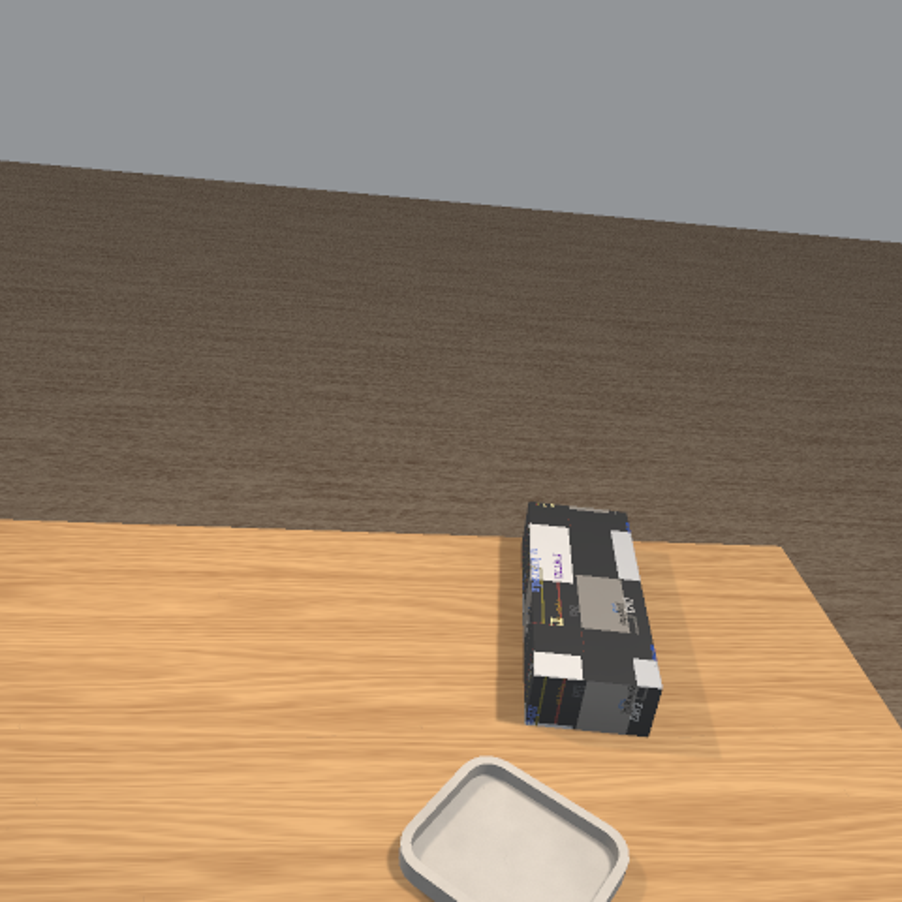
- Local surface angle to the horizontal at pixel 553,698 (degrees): 90
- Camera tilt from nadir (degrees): 60
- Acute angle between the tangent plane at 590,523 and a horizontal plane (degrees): 0
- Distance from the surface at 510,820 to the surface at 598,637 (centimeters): 15.1
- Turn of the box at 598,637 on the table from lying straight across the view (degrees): 87
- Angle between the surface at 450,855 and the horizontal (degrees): 0
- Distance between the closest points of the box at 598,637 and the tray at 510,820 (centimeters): 4.9
